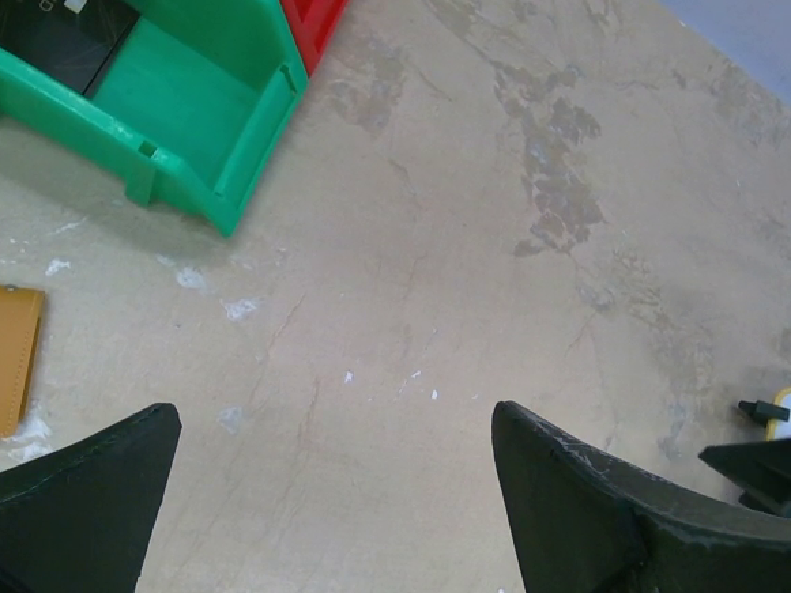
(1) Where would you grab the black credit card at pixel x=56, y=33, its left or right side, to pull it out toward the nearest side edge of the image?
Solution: Left
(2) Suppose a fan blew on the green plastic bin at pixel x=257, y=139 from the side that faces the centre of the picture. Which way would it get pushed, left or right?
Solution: Left
